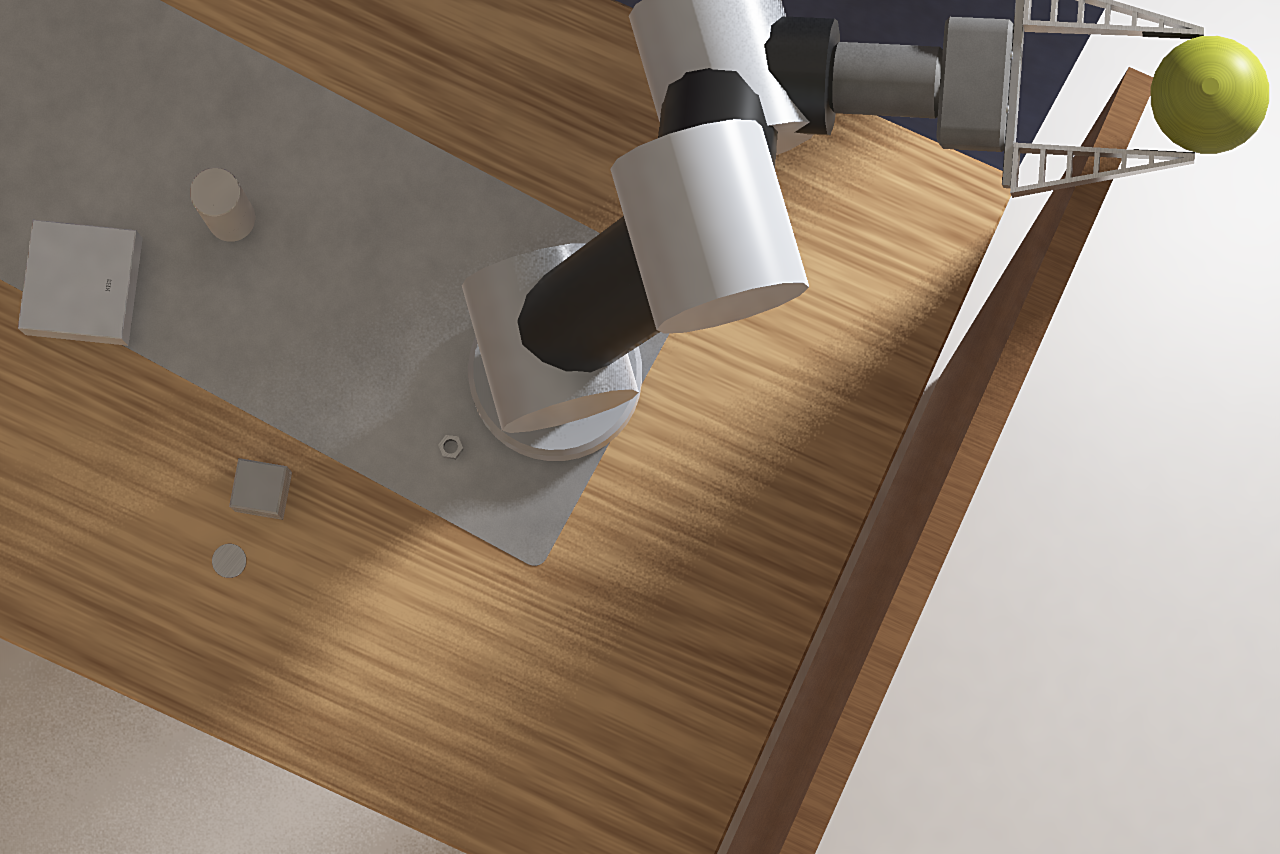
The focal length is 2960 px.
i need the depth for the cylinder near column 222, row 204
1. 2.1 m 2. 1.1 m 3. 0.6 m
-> 1
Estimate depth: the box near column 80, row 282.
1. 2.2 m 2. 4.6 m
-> 1
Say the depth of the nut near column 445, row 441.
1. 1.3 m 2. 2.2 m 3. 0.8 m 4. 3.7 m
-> 2
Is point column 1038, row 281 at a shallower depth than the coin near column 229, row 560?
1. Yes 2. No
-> 1
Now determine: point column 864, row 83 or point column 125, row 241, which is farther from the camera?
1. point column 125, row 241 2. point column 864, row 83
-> 1
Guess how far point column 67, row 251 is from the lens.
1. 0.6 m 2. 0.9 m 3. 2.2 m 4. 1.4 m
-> 3
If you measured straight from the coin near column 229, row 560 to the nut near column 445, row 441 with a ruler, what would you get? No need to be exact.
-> 0.2 m
